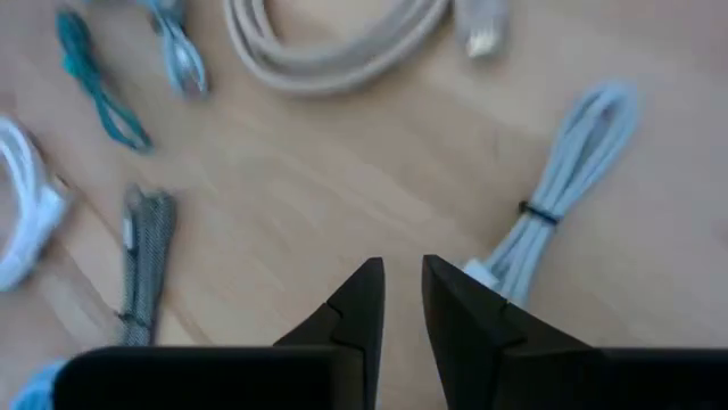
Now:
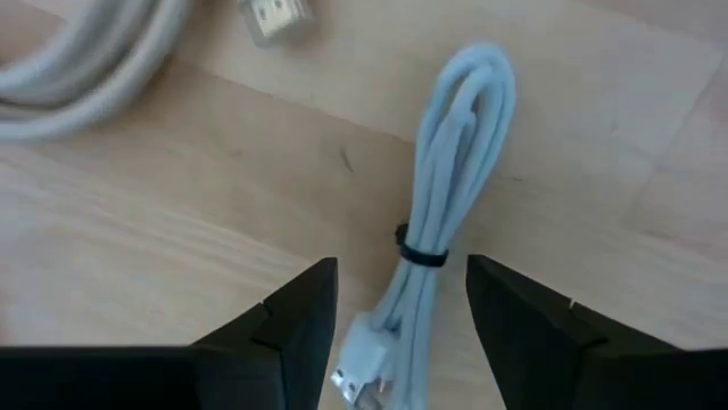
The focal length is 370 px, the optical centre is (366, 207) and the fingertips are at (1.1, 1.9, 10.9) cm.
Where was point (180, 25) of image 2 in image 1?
[417, 44]
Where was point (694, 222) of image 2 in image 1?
out of view
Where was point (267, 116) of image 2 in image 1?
[449, 109]
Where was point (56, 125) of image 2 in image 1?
[311, 87]
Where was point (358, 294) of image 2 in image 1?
[472, 249]
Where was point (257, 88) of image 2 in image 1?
[449, 90]
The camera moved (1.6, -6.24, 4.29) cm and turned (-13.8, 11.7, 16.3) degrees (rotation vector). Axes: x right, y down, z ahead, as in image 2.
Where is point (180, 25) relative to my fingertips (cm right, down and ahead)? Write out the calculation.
Match in image 1: (417, 44)
Lens distortion: small
With the camera's turn undone = (417, 44) rotated by (13.8, -11.7, -16.3) degrees = (274, -76)
Shift in y = -76 - 25 = -101 px
Pixels from centre = -76 - 207 = -283 px
Depth = (focal length * move down - pixels from centre * move ahead) / shift = (370 * (-6.24) - (-283) * 4.29) / (-101) = (-2308.8 - (-1214.07)) / (-101) = -1094.73 / (-101) = 10.8 cm
Right of the camera = (x - centre x) * depth / focal length = (180 - 366) * 10.8 / 370 = -5.4 cm
Down from the camera = (y - centre y) * depth / focal length = (25 - 207) * 10.8 / 370 = -5.3 cm
Offset = (right, down, depth) - fingertips = (-5.4, -5.3, 10.8) - (1.1, 1.9, 10.9) = (-6.5, -7.2, -0.1) cm
If I closed now, would that point be between the fingertips? no
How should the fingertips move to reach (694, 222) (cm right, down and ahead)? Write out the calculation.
Match in image 1: out of view, so can't triangulate
Depth by eye: about 10.1 cm
Right of the camera = (x - centre x) * depth / focal length = (694 - 366) * 10.1 / 370 = 9.0 cm
Down from the camera = (y - centre y) * depth / focal length = (222 - 207) * 10.1 / 370 = 0.4 cm
Offset = (right, down, depth) - fingertips = (9.0, 0.4, 10.1) - (1.1, 1.9, 10.9) = (7.9, -1.5, -0.8) cm
If I closed now, would that point be between the fingertips? no
